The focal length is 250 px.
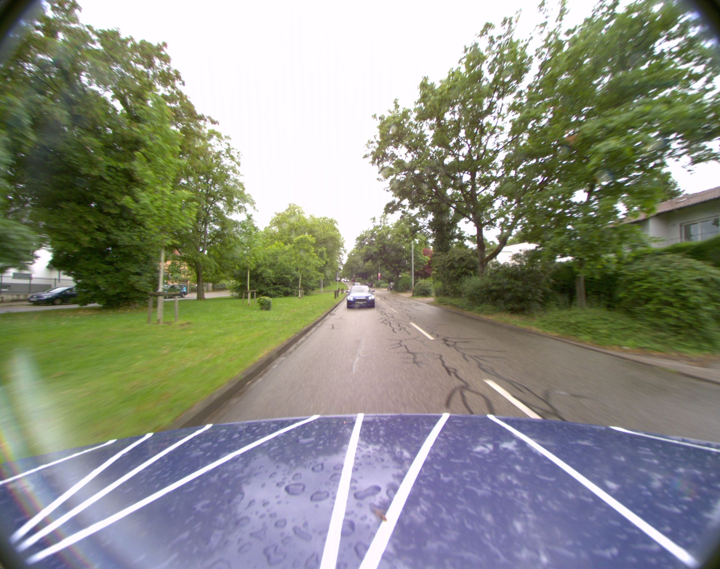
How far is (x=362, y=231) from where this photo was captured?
43283 mm

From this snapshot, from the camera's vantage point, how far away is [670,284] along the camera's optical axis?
5888 millimetres

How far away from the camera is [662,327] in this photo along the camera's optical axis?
19.8ft

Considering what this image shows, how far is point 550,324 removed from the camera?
28.2ft

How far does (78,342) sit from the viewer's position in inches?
253

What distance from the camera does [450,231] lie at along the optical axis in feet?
68.9

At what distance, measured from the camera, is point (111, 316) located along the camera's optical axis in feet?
39.1

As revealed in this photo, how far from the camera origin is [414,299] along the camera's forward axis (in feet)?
85.3

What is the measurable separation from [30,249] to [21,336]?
471 cm

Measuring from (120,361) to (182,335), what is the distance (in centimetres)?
264

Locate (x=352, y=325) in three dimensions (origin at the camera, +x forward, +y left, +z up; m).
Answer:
(10.32, 0.34, -1.54)

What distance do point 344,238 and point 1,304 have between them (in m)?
38.3

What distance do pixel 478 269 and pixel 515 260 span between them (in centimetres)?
515

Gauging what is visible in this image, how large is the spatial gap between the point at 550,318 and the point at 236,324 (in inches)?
443

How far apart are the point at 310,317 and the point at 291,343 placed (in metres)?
4.51

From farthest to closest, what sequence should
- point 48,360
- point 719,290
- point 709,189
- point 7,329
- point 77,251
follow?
point 709,189 → point 77,251 → point 7,329 → point 719,290 → point 48,360

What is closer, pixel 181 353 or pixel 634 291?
pixel 181 353

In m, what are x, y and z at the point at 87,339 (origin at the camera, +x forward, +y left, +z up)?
(6.74, 7.31, -1.39)

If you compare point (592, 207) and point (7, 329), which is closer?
point (592, 207)

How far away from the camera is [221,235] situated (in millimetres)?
25163

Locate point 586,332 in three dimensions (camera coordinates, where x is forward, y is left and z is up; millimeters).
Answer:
(7135, -6350, -1263)

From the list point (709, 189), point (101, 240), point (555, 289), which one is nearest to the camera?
point (101, 240)

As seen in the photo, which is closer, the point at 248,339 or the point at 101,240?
the point at 248,339
